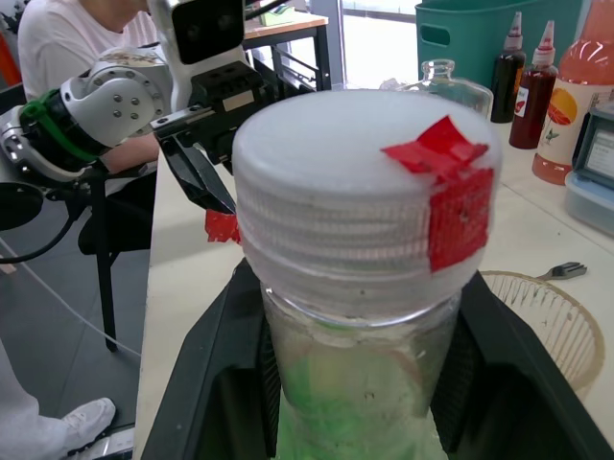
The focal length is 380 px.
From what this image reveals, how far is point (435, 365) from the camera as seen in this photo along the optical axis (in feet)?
0.212

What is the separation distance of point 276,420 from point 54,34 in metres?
0.985

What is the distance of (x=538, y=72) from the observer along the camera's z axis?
44.5cm

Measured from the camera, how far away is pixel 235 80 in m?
0.209

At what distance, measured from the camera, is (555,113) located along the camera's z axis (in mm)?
393

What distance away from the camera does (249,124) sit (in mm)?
62

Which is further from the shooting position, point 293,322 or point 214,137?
point 214,137

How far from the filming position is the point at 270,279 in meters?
0.059

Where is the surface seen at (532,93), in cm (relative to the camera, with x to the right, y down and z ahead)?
(27.5, -16.2, 45.3)

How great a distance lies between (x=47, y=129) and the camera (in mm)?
270

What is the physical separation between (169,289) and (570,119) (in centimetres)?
43.1

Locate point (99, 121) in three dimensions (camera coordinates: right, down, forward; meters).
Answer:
(-0.150, -0.077, 0.271)

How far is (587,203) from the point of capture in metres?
0.346

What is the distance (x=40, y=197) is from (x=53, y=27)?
2.281ft

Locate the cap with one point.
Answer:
(365, 182)

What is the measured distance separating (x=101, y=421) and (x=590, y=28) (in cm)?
127.3

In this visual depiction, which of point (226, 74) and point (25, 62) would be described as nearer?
point (226, 74)

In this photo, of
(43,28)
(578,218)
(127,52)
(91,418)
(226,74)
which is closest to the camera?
(226,74)
